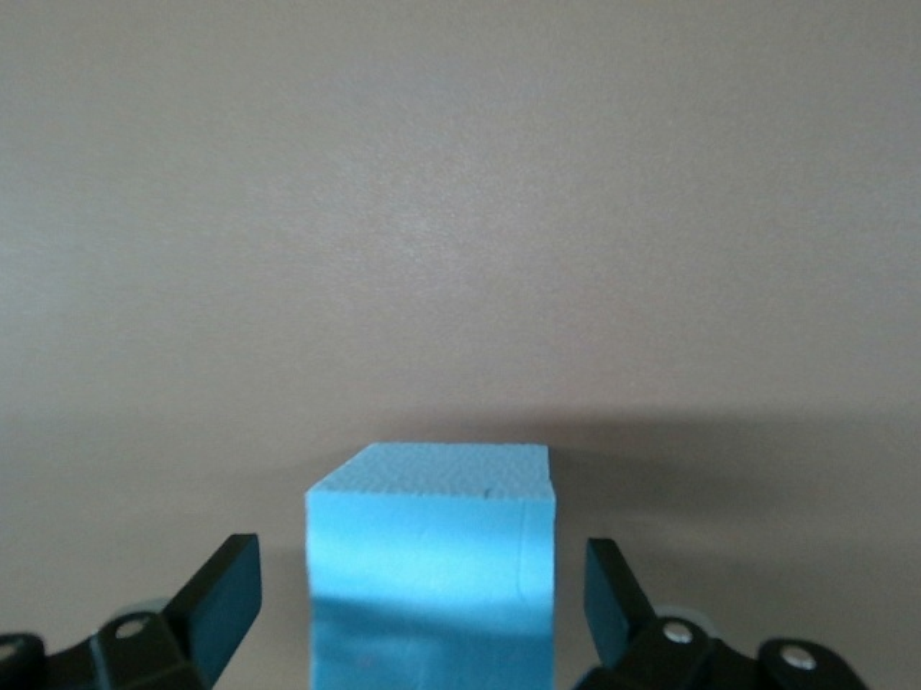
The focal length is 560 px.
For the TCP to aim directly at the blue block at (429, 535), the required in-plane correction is 0.003 metres right and 0.021 metres up.
